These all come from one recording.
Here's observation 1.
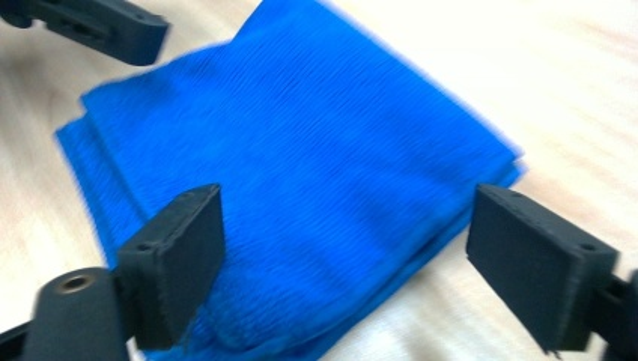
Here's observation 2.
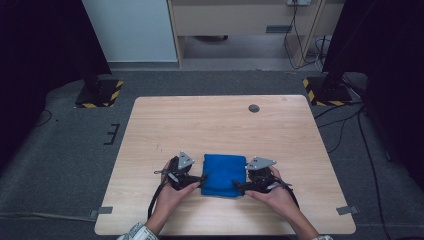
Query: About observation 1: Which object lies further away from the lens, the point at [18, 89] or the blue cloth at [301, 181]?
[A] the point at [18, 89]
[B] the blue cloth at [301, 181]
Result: A
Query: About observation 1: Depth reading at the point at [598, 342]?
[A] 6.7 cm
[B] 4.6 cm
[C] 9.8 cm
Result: C
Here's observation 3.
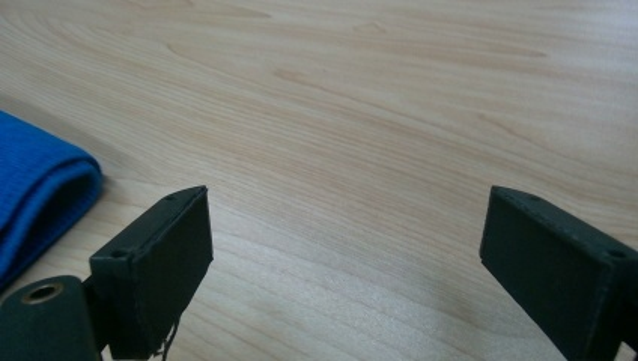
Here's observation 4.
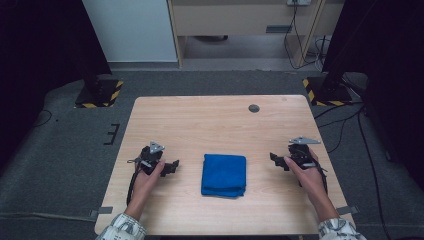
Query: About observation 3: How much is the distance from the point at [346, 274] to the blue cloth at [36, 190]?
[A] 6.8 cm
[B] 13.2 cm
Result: B
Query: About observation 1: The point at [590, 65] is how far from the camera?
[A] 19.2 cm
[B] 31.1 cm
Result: A
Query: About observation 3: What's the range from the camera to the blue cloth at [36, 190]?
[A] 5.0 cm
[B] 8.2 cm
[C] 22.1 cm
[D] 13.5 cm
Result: D
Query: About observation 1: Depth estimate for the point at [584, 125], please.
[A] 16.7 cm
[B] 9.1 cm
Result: A
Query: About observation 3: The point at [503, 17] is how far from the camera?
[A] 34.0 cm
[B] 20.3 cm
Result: B
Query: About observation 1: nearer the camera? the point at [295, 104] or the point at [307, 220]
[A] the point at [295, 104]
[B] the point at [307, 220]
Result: B
